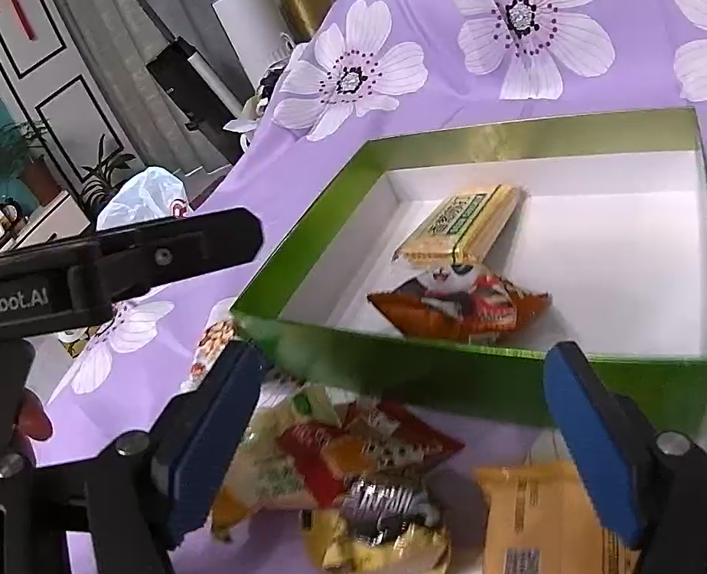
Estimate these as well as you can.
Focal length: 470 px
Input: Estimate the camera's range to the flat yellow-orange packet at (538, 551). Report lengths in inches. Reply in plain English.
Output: The flat yellow-orange packet at (538, 551) appears at a camera distance of 6.0 in.
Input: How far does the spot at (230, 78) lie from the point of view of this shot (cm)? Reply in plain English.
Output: The camera is separated from the spot at (230, 78) by 152.1 cm.
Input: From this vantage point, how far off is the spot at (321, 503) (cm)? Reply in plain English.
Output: The depth of the spot at (321, 503) is 20.1 cm.
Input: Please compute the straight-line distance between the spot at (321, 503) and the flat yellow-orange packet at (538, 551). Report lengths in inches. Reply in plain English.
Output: The distance of the spot at (321, 503) from the flat yellow-orange packet at (538, 551) is about 3.8 in.
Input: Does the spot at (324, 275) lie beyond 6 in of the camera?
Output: yes
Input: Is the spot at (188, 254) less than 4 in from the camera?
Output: no
